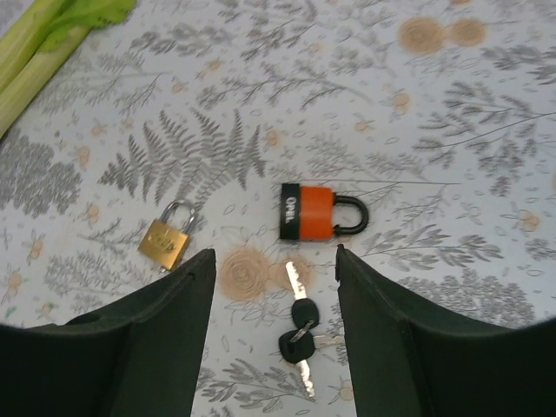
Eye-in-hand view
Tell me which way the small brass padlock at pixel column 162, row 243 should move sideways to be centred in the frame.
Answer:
right
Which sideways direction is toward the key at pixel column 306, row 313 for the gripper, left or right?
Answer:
right
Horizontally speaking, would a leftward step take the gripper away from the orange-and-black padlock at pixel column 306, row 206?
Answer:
Yep.
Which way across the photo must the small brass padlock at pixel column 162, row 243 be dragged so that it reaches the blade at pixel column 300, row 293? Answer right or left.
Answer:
right
